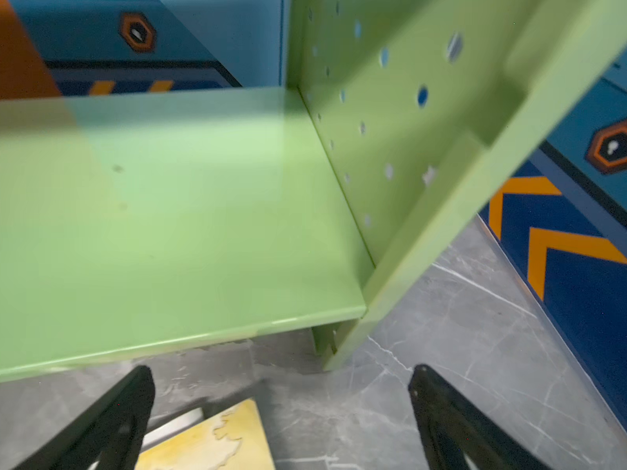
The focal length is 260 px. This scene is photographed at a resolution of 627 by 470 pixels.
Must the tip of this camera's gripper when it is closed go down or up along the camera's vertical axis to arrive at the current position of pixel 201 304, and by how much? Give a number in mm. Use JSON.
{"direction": "up", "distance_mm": 19}

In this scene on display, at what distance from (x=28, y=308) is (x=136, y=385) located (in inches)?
2.86

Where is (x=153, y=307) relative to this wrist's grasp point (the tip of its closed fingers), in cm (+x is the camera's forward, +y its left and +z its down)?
(1.6, 6.1, -1.8)

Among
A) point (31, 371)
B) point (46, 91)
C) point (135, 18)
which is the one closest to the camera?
point (31, 371)

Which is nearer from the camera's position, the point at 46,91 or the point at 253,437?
the point at 253,437

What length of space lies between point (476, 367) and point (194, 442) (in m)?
0.23

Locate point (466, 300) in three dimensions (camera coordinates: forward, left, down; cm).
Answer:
(28.6, -15.0, 6.1)

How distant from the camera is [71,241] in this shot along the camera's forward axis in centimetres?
12.3

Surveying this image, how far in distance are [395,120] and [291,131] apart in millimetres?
105

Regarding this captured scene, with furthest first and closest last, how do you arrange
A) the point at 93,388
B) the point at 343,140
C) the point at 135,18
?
the point at 135,18, the point at 93,388, the point at 343,140

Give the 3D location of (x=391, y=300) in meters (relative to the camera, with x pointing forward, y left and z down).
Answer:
(0.127, -0.035, 0.028)

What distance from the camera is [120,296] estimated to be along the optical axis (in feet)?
0.37

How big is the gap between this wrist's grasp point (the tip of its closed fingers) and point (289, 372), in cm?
13.7

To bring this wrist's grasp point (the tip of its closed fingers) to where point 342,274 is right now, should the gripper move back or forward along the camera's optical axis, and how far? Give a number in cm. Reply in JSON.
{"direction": "forward", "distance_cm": 4.1}

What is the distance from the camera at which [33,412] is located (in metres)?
0.17

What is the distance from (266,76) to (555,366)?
46.0 centimetres

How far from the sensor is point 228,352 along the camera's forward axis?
220 mm

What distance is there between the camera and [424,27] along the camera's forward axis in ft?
0.32

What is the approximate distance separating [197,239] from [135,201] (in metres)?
0.05

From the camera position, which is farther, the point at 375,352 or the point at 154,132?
the point at 375,352

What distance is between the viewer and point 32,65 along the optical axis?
0.31 m

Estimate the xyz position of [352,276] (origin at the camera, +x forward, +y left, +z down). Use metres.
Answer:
(0.137, -0.019, 0.019)

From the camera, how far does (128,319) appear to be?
0.350 feet

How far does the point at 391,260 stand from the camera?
0.359ft

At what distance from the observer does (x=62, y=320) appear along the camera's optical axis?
0.332 feet

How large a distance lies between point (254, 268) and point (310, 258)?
1.17 inches

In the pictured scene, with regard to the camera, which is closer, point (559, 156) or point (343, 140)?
point (343, 140)
